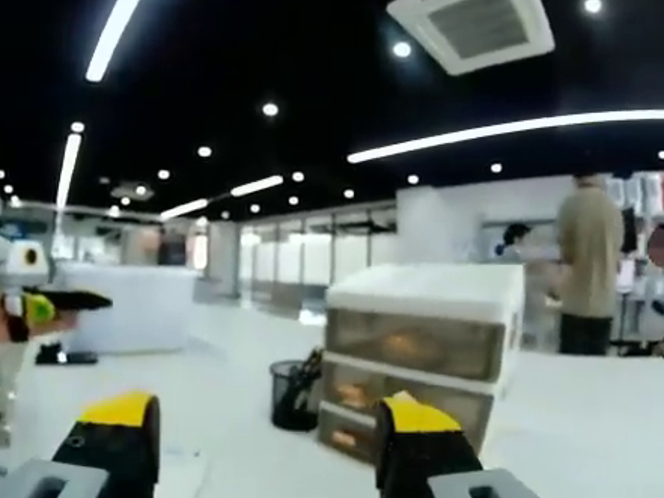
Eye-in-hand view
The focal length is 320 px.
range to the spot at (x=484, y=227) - 187 inches
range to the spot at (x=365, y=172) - 203 inches
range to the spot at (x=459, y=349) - 11 inches
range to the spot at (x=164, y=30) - 70 inches
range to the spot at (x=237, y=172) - 197 inches
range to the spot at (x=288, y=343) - 40 inches
